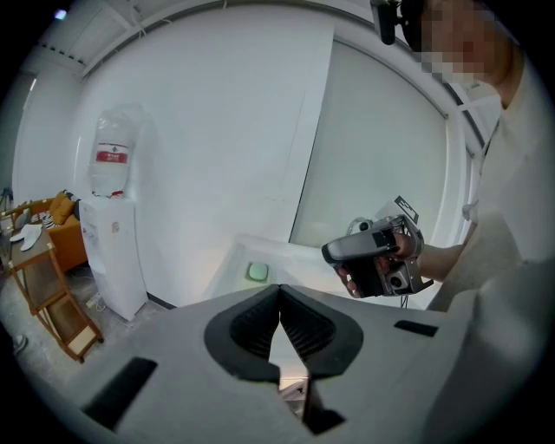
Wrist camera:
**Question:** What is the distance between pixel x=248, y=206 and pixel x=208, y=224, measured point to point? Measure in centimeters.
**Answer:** About 23.0 centimeters

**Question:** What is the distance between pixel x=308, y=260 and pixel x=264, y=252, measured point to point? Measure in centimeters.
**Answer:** About 21.4 centimeters

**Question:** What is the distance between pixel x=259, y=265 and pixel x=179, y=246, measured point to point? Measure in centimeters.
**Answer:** About 53.9 centimeters

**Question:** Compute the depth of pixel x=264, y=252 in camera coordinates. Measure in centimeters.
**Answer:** About 60.5 centimeters

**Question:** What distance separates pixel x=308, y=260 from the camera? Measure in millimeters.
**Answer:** About 614 millimeters

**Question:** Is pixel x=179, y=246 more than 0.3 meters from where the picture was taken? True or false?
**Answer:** True

